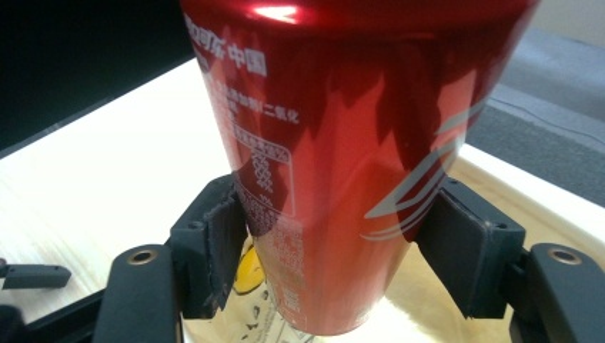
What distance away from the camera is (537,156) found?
1.210m

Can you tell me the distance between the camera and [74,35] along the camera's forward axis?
0.791 metres

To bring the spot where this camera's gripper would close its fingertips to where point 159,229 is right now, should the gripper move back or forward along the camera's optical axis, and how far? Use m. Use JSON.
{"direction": "forward", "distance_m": 0.187}

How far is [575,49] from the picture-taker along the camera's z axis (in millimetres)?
1690

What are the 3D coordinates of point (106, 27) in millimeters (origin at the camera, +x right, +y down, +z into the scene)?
(-533, -390, 838)

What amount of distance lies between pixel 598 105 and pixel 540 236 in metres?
1.792

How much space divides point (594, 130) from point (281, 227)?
5.762 feet

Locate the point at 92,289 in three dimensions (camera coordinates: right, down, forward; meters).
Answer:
(-0.181, 0.101, 0.265)

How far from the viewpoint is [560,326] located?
5.0 centimetres

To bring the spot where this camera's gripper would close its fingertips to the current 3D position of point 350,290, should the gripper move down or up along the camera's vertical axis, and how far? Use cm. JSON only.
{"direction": "down", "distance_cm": 2.6}

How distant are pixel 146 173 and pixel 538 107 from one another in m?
1.652

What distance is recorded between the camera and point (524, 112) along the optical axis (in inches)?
54.06

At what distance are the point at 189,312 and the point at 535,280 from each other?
7.3 centimetres

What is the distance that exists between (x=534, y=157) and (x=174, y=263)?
1.477 m

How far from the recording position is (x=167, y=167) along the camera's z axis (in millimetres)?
348

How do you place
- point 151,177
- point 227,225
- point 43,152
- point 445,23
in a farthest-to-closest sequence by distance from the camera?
point 43,152 → point 151,177 → point 227,225 → point 445,23

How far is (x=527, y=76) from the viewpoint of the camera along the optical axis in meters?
1.545

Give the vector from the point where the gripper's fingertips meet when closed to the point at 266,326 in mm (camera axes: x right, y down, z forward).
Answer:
(-35, 105, 110)

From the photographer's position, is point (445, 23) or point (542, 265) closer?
point (445, 23)

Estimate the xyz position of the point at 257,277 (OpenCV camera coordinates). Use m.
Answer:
(-0.030, 0.071, 0.206)

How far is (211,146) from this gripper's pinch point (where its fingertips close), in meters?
0.282

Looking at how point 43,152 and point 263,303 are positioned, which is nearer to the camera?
point 263,303

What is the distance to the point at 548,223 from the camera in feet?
0.473

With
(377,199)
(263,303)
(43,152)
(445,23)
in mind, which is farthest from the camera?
(43,152)

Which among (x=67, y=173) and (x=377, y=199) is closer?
(x=377, y=199)

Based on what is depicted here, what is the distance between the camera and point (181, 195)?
0.325 m

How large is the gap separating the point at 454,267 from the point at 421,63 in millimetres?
59
